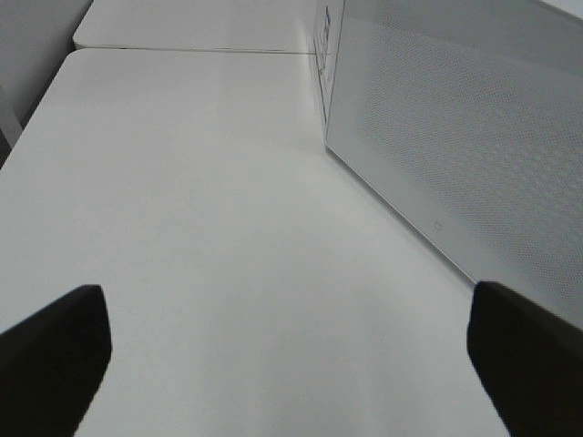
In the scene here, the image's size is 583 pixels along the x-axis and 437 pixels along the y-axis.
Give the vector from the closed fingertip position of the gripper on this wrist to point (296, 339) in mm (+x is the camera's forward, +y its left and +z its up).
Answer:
(249, -6, -84)

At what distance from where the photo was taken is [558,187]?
0.978ft

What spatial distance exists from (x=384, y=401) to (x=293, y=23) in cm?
59.6

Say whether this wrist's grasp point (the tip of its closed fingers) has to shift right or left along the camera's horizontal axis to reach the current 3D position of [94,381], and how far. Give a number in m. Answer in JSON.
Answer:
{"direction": "left", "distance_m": 0.048}

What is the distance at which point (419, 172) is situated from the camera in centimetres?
41.0

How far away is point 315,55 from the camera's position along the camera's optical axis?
67.1cm

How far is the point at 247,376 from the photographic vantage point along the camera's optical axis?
34.8 centimetres

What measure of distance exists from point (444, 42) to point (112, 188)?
354mm

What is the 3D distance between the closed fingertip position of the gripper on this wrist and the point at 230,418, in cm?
24.5

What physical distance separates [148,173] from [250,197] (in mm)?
119

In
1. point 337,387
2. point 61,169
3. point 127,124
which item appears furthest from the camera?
point 127,124

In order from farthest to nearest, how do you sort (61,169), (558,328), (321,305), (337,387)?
1. (61,169)
2. (321,305)
3. (337,387)
4. (558,328)

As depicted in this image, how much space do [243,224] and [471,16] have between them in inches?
10.57

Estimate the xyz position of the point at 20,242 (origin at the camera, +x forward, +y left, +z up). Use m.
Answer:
(0.430, 0.255, -0.042)

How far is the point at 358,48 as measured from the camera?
1.390 ft

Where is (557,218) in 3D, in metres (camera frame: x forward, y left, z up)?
(0.307, -0.181, -0.013)

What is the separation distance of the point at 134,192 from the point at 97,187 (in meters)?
0.042

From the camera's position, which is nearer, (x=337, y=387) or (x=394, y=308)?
(x=337, y=387)

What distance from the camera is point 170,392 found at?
0.338m

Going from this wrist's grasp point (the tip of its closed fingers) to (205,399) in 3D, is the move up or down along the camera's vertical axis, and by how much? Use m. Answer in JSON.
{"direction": "down", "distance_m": 0.117}

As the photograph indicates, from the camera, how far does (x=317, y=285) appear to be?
0.406 m

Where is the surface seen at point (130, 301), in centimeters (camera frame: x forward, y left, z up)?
(38.9, 13.7, -8.9)

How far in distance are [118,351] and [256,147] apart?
268 mm

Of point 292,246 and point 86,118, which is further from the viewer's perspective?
point 86,118

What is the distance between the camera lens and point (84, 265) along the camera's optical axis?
0.414 m

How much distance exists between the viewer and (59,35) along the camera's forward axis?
2.201 feet
